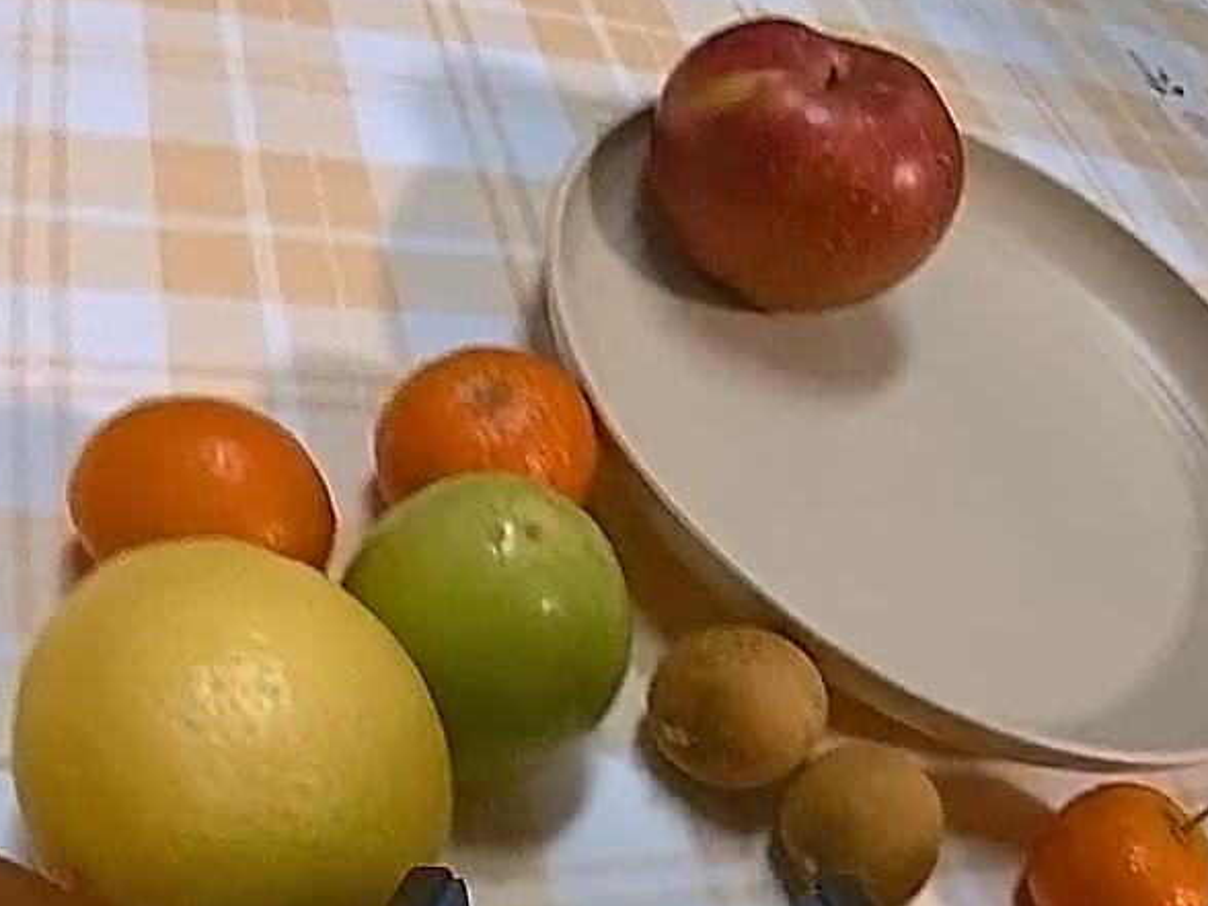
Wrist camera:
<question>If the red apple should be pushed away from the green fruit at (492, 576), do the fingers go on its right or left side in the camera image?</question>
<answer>Left</answer>
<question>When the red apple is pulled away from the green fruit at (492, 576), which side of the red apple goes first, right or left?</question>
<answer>Right</answer>
